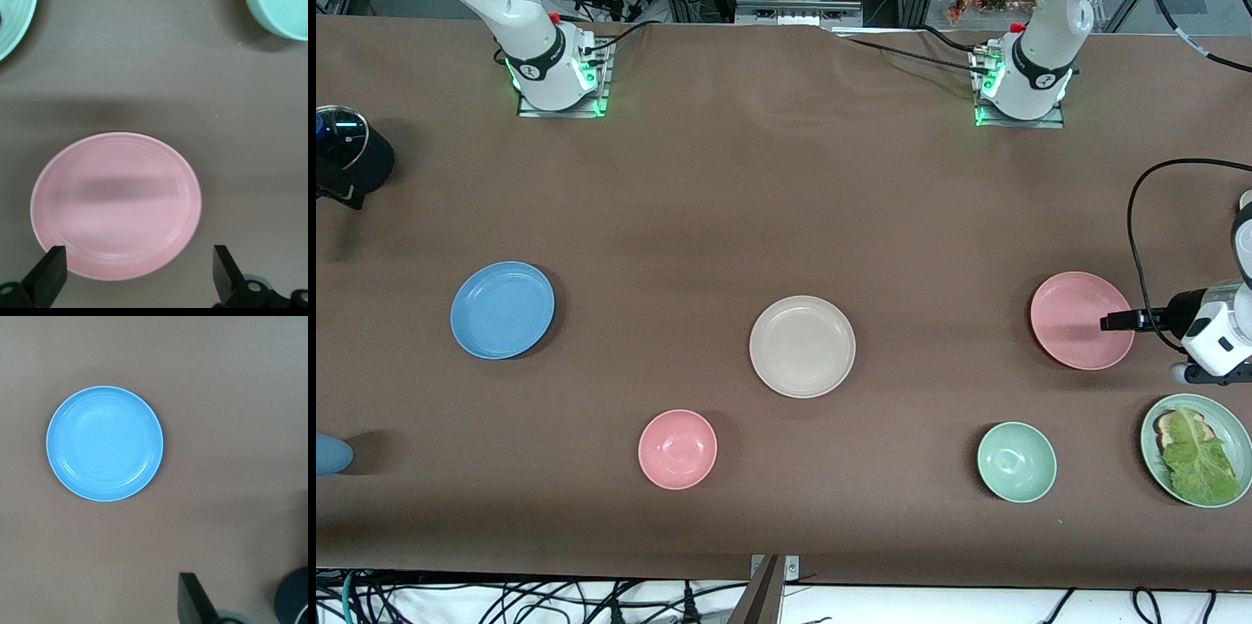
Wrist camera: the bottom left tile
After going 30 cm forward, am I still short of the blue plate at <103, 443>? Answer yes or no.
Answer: yes
